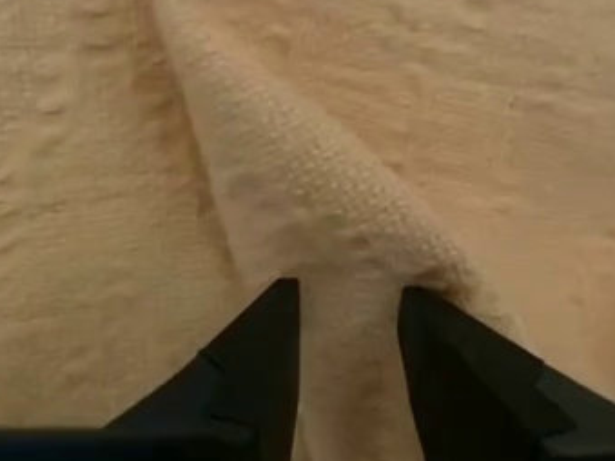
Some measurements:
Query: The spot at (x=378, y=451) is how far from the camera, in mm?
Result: About 114 millimetres
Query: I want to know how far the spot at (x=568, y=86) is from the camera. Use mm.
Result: About 139 millimetres
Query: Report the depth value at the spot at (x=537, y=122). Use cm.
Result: About 13.8 centimetres
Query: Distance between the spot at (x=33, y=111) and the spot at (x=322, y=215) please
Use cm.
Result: About 5.4 centimetres
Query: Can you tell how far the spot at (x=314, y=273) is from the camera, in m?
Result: About 0.109 metres
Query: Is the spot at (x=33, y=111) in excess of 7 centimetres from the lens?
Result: Yes
